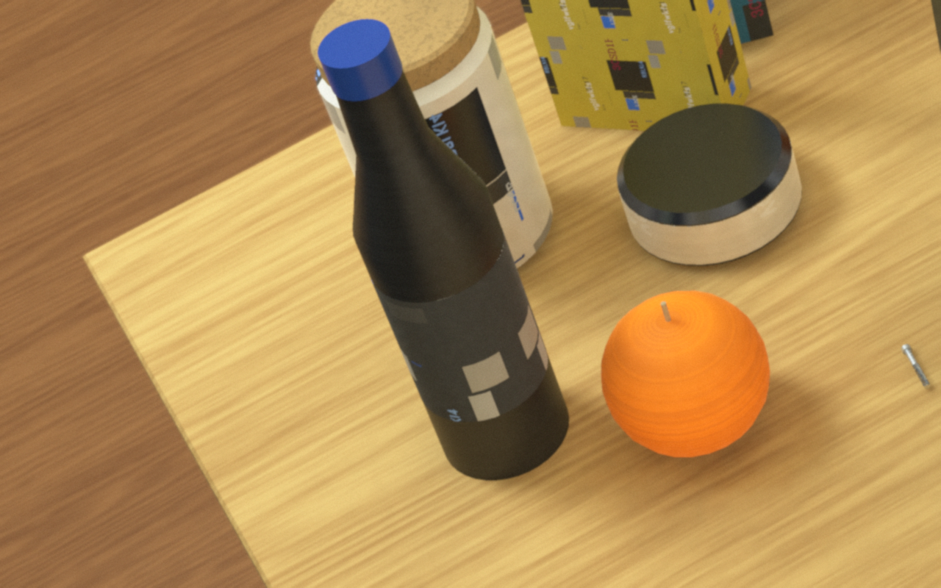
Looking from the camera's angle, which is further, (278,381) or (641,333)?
(278,381)

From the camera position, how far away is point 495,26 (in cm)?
238.7

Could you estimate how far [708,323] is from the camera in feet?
3.336

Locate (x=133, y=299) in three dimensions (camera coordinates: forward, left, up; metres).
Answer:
(1.236, 0.174, -0.003)

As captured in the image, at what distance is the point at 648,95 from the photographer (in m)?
1.199

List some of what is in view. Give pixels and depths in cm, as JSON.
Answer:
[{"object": "can", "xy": [709, 184], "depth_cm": 112.4}, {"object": "bottle", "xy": [442, 270], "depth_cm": 98.7}]

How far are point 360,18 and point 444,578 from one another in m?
0.265

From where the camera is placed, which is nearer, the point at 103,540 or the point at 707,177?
the point at 707,177

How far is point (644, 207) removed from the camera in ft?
3.698

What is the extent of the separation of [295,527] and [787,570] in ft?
0.761

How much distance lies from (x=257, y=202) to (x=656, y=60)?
0.231m

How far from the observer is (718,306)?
1.027 metres

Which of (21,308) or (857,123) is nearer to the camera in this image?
(857,123)

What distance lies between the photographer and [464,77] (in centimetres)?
109.0

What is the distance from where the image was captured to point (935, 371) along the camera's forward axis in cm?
105.0

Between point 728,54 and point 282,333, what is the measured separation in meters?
0.261

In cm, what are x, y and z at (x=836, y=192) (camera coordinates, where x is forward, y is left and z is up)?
(114.8, -17.6, 4.8)

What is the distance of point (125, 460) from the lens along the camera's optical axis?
208.5cm
